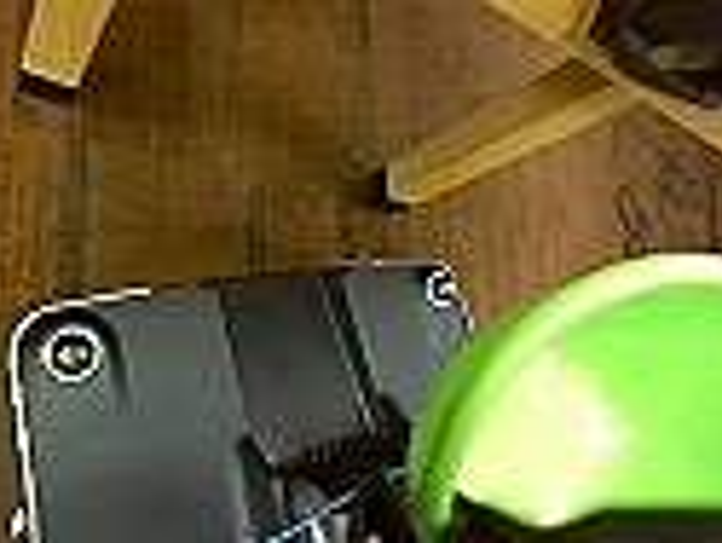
Q: Checking: how far is the lime-green bowl @ [638, 389] from my camera right now? A rough figure will do.
A: about 16 centimetres
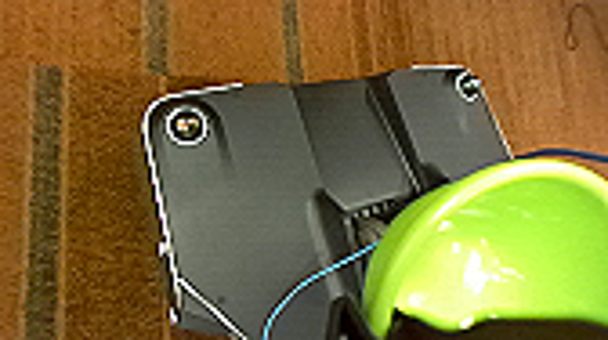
Q: Checking: how far is the lime-green bowl @ [494, 247] from my camera right now? A rough figure will do.
A: about 14 centimetres
